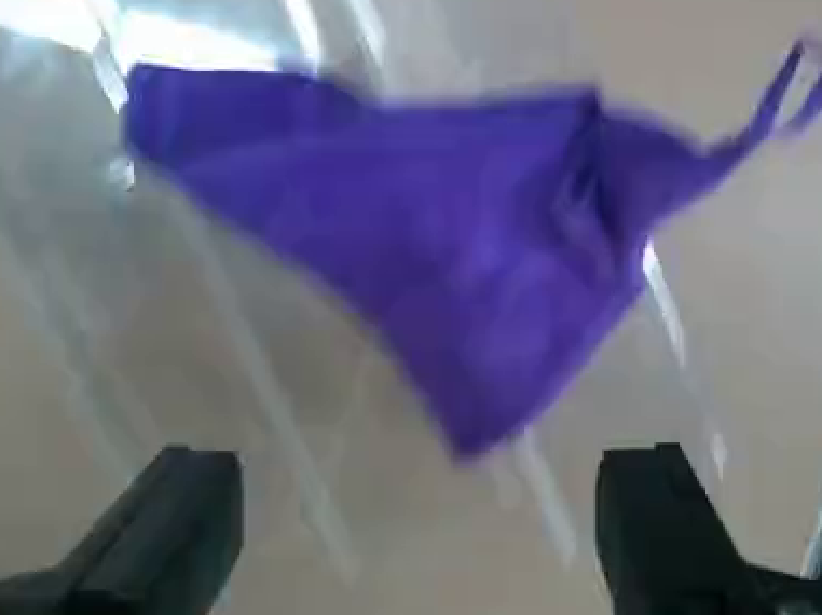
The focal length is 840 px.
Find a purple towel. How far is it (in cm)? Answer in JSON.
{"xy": [484, 225], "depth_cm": 30.0}
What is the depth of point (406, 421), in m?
0.459
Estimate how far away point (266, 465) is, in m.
0.437
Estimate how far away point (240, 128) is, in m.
0.318
